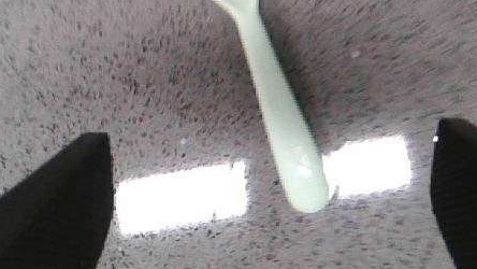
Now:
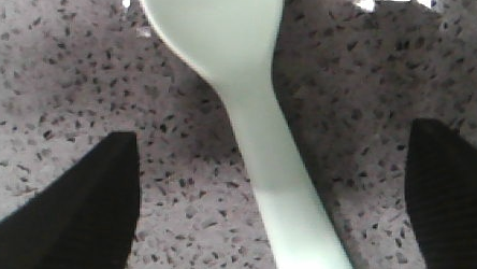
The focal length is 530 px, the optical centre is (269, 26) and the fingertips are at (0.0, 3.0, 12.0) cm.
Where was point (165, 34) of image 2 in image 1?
out of view
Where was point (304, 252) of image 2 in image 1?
[278, 106]
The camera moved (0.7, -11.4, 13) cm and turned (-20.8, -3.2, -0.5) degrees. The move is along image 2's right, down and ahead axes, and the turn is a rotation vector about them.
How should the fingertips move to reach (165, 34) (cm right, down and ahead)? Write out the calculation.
Same point in image 1: out of view, so can't triangulate
Depth ~ 13.3 cm
Right of the camera = (x - centre x) * depth / focal length = (165 - 269) * 13.3 / 530 = -2.6 cm
Down from the camera = (y - centre y) * depth / focal length = (34 - 26) * 13.3 / 530 = 0.2 cm
Offset = (right, down, depth) - fingertips = (-2.6, 0.2, 13.3) - (0.0, 3.0, 12.0) = (-2.6, -2.8, 1.3) cm
Between the fingers? no
